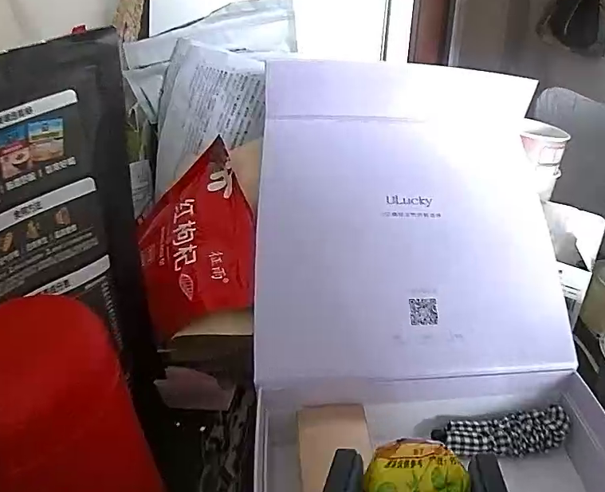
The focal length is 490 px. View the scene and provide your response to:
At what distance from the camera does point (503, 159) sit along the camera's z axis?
382mm

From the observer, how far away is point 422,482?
9.8 cm

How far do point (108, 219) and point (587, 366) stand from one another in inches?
15.90

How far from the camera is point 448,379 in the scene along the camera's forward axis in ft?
0.97

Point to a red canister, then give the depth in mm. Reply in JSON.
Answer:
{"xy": [38, 436], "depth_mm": 162}

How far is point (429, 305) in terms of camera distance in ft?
1.04

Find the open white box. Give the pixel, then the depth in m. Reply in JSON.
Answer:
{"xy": [603, 436], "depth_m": 0.249}

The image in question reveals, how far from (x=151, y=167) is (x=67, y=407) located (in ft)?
1.33

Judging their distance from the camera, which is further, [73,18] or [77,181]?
[73,18]

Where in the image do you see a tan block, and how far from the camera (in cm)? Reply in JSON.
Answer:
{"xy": [331, 427], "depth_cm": 28.0}

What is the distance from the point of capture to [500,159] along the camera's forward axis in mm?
382

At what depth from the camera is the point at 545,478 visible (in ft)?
0.89

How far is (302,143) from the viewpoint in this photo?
0.39 meters

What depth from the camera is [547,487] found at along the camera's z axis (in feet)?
0.86

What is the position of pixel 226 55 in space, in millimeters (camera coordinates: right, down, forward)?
(-81, -190, 460)

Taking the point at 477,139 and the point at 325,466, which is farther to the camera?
the point at 477,139

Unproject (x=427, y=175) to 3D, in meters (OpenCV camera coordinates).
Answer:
(0.095, -0.056, 0.370)

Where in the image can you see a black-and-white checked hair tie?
[508,427]

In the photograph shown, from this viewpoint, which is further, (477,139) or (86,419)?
(477,139)

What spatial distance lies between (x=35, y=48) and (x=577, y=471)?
0.44 metres

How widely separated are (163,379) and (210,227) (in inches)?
4.51
